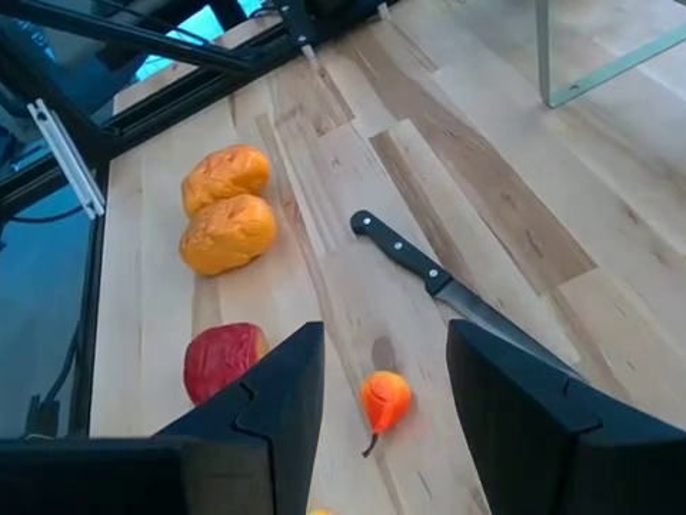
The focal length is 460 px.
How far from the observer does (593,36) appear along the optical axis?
42.2cm

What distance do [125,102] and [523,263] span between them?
65.6 cm

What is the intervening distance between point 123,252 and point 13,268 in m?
2.133

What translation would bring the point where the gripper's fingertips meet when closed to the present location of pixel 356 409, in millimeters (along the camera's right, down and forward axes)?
(-3, 82, 196)

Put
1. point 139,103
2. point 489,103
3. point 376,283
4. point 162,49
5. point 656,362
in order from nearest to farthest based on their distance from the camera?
1. point 656,362
2. point 376,283
3. point 489,103
4. point 162,49
5. point 139,103

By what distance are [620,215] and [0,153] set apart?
3.470 m

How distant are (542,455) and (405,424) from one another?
0.775 feet

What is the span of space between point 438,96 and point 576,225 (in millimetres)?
203

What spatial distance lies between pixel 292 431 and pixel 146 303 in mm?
412

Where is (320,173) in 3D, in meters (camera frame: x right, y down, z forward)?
(-0.022, -0.082, 0.455)

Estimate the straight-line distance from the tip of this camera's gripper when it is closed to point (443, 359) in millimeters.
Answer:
206

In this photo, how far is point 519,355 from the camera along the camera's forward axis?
0.084m

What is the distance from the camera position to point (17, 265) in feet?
7.176

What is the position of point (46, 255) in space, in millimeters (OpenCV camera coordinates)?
(-1369, -10, 2137)

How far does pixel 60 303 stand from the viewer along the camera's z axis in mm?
1873

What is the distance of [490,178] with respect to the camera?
1.224 ft

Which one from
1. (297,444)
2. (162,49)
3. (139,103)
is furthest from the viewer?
(139,103)

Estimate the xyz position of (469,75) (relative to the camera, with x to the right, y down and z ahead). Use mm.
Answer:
(126, -181, 457)

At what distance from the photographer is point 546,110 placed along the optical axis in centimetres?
39.2

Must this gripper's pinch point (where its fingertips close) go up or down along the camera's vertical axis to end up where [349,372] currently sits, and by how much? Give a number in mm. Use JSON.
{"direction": "down", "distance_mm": 61}

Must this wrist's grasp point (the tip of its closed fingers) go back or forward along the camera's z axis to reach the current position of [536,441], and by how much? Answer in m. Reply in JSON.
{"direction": "back", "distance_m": 0.043}

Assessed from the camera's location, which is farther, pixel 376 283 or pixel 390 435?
pixel 376 283

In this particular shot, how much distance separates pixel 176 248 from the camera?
1.550ft

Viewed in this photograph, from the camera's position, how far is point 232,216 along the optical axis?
390 mm

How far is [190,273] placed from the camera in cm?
44.3

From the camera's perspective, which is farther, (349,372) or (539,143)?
(539,143)

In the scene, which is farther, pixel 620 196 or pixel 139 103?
pixel 139 103
